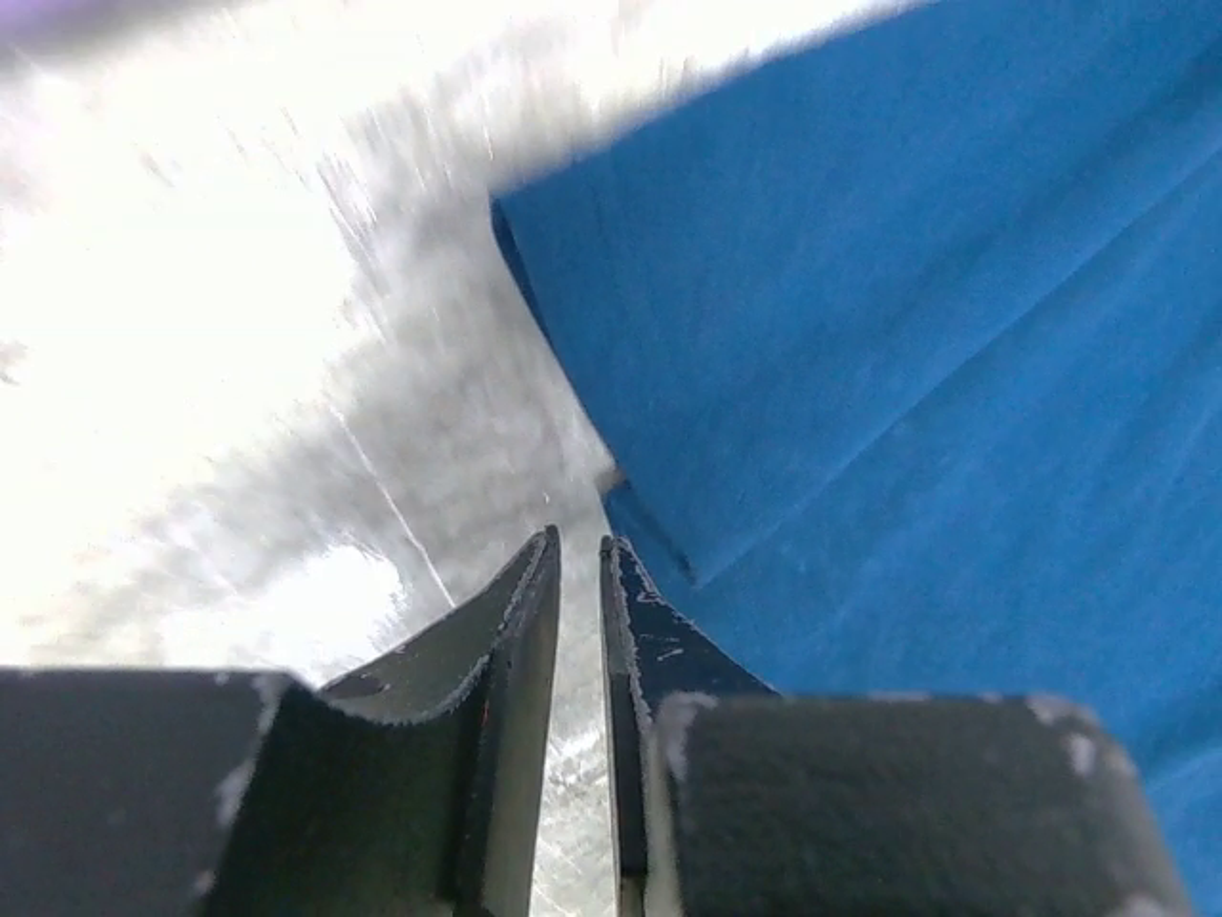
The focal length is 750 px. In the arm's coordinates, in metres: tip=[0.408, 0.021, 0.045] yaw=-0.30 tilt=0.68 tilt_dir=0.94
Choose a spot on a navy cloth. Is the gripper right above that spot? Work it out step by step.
Navy cloth: at (881, 306)
Spot straight below the gripper: (547, 498)
Error right in the image ≈ 0.087 m
Error up in the image ≈ 0.047 m
Image right, in the arm's axes = (cos(yaw), sin(yaw)) = (cos(-0.30), sin(-0.30)) = (0.955, -0.296)
Image up, in the arm's axes = (-sin(yaw), cos(yaw)) = (0.296, 0.955)
Move = error right · image right + error up · image up = 0.087 · (0.955, -0.296) + 0.047 · (0.296, 0.955) = (0.097, 0.019) m
New position = tip + move = (0.408, 0.021) + (0.097, 0.019) = (0.505, 0.040) m
Length of the move = √(0.097² + 0.019²) = 0.099 m
Lined up (within 0.02 m)? 0.099 ≥ 0.02, so no
